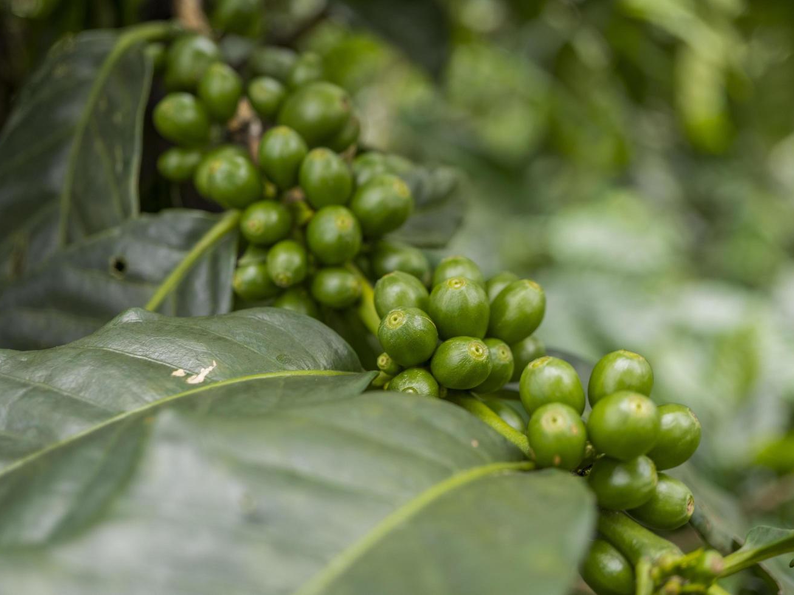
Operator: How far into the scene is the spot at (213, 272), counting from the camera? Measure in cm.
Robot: I'd say 18.3 cm.
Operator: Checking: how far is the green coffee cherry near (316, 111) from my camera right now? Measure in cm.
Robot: Close to 18.7 cm.
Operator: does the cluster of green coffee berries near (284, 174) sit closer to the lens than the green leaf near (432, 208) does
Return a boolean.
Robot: true
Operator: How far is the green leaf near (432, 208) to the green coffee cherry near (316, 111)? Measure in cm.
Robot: It comes to 3.8 cm.
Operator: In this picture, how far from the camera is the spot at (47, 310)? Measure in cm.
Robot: I'd say 18.3 cm.
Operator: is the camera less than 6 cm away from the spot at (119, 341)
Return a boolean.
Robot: false
